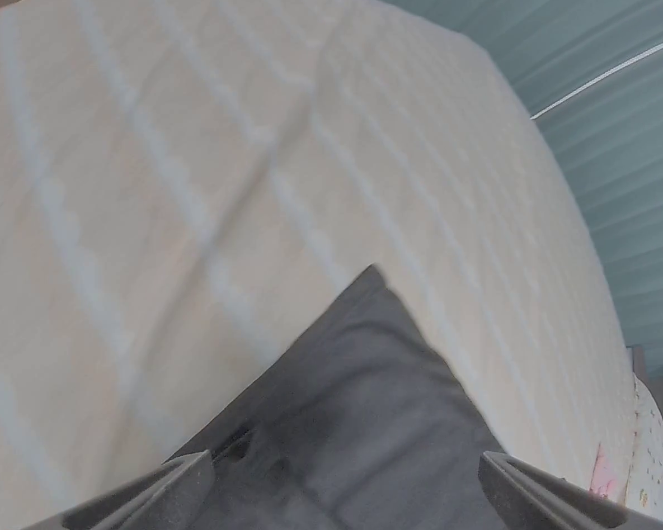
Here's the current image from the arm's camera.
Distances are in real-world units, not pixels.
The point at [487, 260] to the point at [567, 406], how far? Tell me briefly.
My estimate is 327 millimeters.
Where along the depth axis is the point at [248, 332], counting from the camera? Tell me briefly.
174 millimeters or so.
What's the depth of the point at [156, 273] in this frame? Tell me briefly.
I'd say 158 millimeters.
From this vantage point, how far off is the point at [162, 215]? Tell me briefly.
Its depth is about 171 millimeters.
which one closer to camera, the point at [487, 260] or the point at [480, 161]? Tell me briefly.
Going with the point at [487, 260].
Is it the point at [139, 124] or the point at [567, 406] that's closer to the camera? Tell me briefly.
The point at [139, 124] is closer.
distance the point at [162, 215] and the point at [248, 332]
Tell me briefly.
approx 92 millimeters
